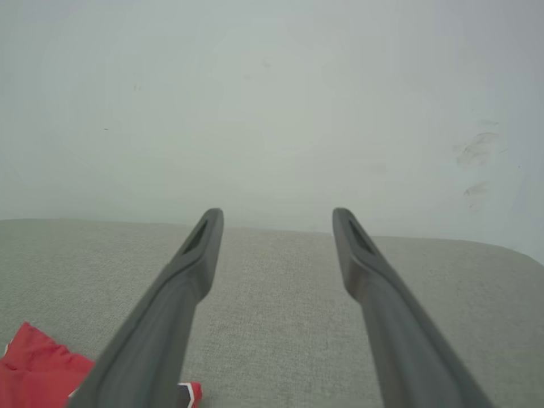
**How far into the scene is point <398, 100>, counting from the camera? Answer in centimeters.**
54.7cm

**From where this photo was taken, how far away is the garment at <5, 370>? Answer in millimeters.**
217mm

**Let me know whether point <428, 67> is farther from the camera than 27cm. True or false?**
true

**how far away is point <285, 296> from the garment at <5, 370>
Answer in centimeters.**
26.0cm

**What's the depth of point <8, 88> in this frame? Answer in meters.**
0.693m

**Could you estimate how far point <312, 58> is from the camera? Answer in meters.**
0.547m

